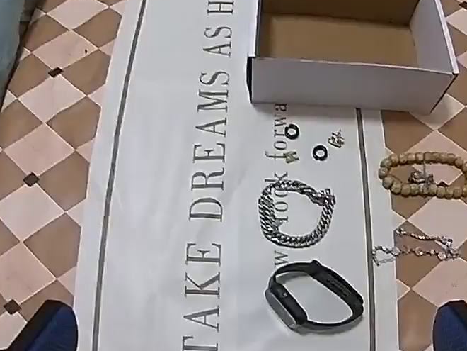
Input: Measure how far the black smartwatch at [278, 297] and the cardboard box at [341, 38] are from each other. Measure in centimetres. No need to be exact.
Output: around 27 cm
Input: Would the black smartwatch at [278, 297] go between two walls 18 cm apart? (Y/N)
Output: Y
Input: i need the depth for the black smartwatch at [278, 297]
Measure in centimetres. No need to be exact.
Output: around 33 cm
